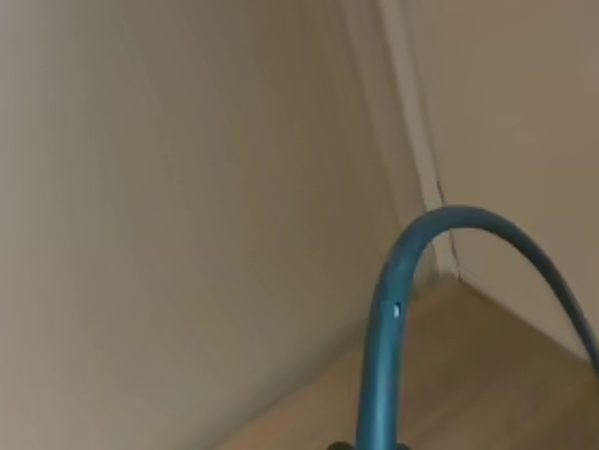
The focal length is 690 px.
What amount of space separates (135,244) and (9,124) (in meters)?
0.128

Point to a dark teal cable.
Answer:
(382, 355)

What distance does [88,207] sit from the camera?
1.689 feet

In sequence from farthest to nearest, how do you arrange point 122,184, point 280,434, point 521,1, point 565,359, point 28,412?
1. point 280,434
2. point 565,359
3. point 28,412
4. point 122,184
5. point 521,1

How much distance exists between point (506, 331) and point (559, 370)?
6.7 cm

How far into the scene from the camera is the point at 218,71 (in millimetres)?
523

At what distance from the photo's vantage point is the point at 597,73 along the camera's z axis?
406 millimetres

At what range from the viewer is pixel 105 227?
528mm

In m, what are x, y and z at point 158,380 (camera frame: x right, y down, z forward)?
(-0.118, 0.134, 0.611)

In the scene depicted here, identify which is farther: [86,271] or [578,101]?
[86,271]

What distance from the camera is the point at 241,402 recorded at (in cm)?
67.1

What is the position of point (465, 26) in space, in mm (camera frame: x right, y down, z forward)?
(121, -143, 487)

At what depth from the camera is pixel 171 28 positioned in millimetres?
494

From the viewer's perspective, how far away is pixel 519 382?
1.963ft

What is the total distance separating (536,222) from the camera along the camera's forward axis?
54.3 cm

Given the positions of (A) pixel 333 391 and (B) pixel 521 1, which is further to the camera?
(A) pixel 333 391

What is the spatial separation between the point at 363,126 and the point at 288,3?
0.440 ft

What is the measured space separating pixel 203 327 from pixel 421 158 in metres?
0.245
